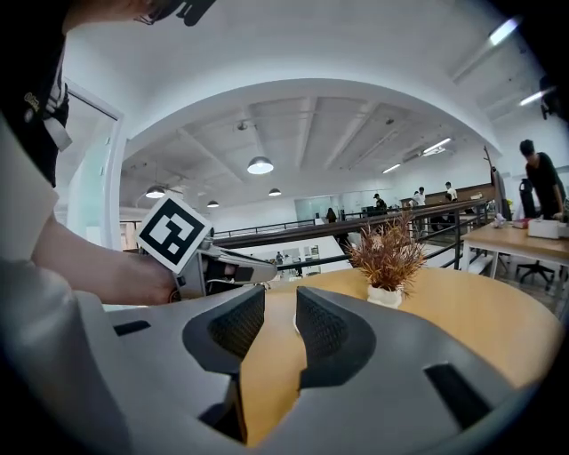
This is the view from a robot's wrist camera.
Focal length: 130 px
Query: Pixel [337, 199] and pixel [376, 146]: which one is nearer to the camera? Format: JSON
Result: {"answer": "pixel [376, 146]"}
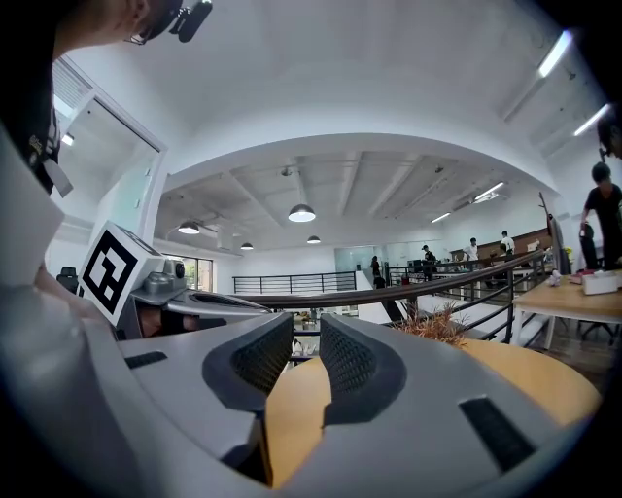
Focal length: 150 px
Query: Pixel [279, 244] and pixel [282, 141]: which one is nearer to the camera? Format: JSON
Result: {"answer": "pixel [282, 141]"}
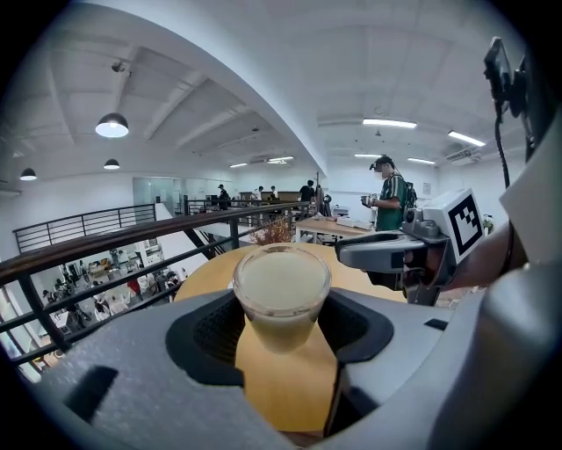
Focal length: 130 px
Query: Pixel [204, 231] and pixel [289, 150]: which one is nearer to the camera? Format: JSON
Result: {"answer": "pixel [204, 231]"}
